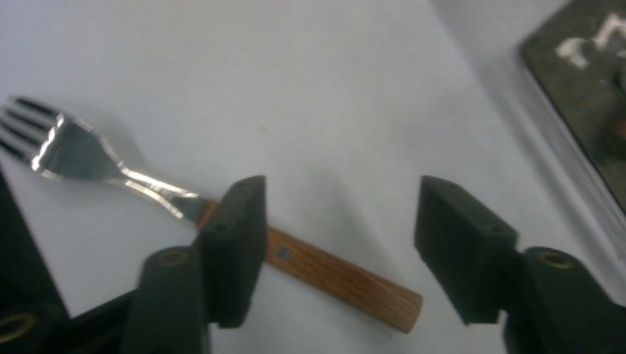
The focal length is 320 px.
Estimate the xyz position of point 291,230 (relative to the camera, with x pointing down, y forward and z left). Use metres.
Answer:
(0.024, 0.145, 0.009)

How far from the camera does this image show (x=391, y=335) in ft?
0.461

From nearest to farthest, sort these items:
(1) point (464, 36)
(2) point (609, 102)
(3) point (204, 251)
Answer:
(3) point (204, 251), (2) point (609, 102), (1) point (464, 36)

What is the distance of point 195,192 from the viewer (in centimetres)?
14.5

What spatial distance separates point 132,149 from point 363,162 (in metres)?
0.107

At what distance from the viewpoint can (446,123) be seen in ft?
0.512

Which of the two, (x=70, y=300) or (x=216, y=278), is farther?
(x=70, y=300)

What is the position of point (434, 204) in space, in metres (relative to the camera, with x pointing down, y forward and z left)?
(0.008, 0.088, -0.034)

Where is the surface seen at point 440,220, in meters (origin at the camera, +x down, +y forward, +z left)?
(0.012, 0.086, -0.034)

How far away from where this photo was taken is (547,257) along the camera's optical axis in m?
0.066

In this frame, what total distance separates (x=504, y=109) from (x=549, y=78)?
2.4 centimetres

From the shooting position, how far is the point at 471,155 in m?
0.154

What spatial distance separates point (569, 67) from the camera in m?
0.141

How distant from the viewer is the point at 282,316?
0.139m

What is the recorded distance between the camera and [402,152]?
0.501ft

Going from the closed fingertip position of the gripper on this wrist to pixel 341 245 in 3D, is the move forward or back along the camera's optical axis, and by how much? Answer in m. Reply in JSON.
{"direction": "forward", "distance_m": 0.033}

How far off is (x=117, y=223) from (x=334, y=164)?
100mm

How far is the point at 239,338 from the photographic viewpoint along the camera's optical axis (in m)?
0.137

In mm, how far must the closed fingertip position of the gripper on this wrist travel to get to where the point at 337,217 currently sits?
36

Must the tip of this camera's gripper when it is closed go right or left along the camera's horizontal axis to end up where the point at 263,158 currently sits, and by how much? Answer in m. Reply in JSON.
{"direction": "left", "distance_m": 0.031}

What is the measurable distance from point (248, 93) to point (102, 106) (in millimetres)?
68

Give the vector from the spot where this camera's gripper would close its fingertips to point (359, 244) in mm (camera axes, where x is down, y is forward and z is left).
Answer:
(24, 33, -12)

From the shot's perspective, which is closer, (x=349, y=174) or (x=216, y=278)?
(x=216, y=278)

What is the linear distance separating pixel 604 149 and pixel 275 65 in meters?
0.156

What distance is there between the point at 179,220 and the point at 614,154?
0.195 m

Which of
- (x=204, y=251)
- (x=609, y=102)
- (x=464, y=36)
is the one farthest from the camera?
(x=464, y=36)

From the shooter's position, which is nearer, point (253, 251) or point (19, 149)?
point (253, 251)
